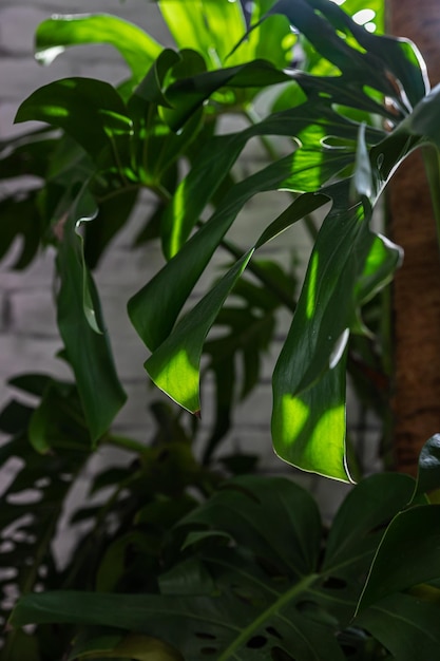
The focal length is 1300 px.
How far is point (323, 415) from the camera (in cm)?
110.4
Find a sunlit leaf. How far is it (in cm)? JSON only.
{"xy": [96, 34], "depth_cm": 168.1}
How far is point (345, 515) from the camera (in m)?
1.454
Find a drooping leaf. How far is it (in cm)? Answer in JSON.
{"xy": [84, 326], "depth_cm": 133.4}
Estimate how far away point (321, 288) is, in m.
1.146
